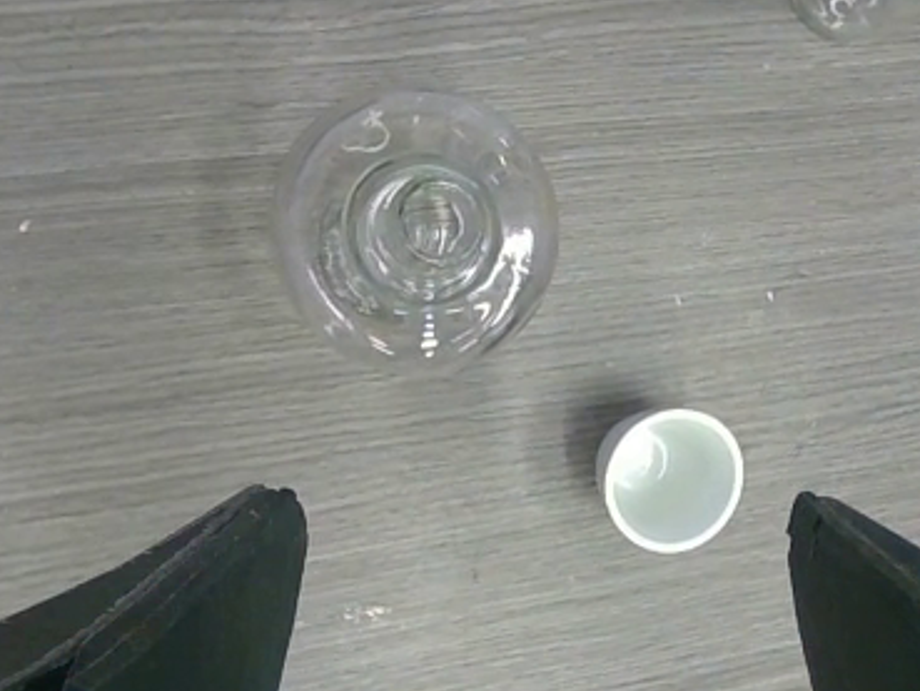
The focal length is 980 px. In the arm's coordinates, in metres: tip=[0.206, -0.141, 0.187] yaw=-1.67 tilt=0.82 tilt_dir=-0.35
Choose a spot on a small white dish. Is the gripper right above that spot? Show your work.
Small white dish: at (671, 472)
Where the gripper would land: (411, 400)
Error right in the image ≈ 0.081 m
Error up in the image ≈ -0.023 m
Image right, in the arm's axes = (cos(yaw), sin(yaw)) = (cos(-1.67), sin(-1.67)) = (-0.099, -0.995)
Image up, in the arm's axes = (-sin(yaw), cos(yaw)) = (0.995, -0.099)
Move = error right × image right + error up × image up = 0.081 × (-0.099, -0.995) + (-0.023) × (0.995, -0.099) = (-0.031, -0.078) m
Target = tip + move = (0.206, -0.141) + (-0.031, -0.078) = (0.175, -0.219) m
Length of the move = √((-0.031)² + (-0.078)²) = 0.084 m
Lined up (within 0.02 m)? 0.084 ≥ 0.02, so no
